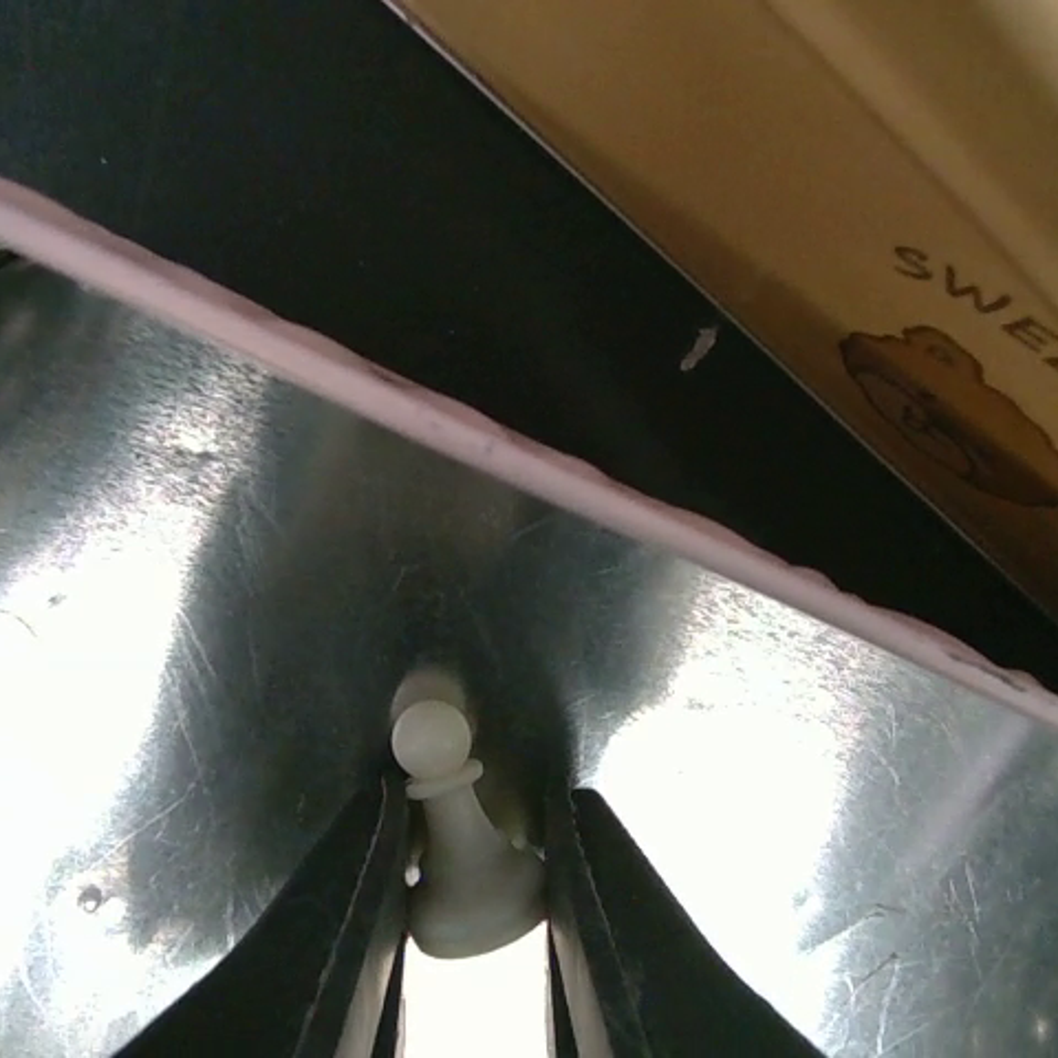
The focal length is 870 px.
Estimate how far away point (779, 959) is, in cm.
10.6
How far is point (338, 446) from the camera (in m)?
0.090
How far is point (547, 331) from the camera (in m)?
0.092
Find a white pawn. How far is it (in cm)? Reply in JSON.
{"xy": [474, 902], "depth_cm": 8.9}
